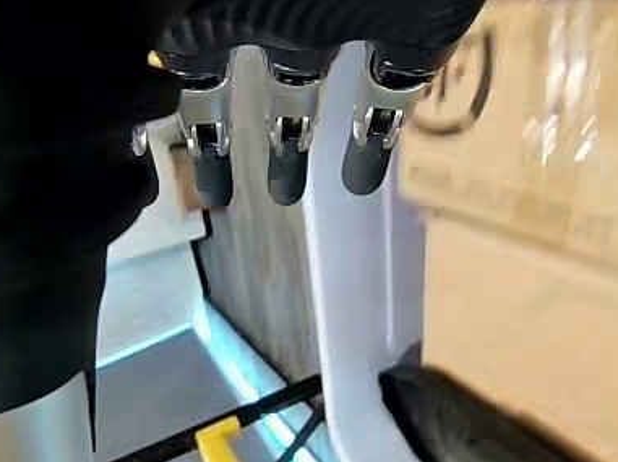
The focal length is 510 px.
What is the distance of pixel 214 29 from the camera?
8.3 centimetres

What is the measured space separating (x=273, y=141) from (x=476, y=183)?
0.245 m

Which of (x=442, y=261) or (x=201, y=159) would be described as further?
(x=442, y=261)

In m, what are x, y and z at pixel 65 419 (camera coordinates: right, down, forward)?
(-0.035, 0.027, 0.068)

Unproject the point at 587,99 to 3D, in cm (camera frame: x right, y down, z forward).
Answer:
(15.1, -7.0, 30.4)

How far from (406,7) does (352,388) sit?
0.486 meters

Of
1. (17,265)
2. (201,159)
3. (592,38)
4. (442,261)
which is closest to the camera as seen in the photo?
(17,265)

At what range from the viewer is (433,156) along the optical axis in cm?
40.2

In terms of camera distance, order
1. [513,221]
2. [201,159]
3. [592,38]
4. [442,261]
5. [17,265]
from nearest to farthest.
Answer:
[17,265] < [201,159] < [592,38] < [513,221] < [442,261]

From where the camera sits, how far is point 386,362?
1.763 feet

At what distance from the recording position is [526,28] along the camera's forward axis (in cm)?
31.9

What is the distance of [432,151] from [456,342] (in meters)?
0.178

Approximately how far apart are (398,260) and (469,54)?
0.196 meters

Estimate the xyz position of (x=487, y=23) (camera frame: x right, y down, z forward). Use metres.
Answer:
(0.107, -0.125, 0.338)

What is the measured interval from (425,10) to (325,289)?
15.11 inches

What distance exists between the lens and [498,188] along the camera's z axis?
0.367 m

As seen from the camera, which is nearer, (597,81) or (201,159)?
(201,159)

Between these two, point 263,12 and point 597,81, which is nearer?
point 263,12

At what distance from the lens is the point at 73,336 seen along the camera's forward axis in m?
0.065

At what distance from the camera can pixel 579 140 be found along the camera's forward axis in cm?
31.4

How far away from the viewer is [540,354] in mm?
400

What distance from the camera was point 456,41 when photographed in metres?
0.108

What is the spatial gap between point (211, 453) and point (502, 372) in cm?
54.6
